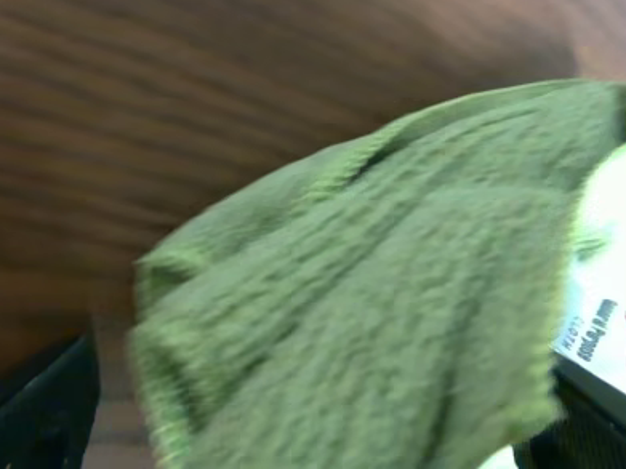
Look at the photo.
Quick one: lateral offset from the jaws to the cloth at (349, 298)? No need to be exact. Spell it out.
right one centimetre
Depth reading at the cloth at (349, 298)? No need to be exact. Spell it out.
nine centimetres
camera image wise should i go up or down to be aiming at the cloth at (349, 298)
up
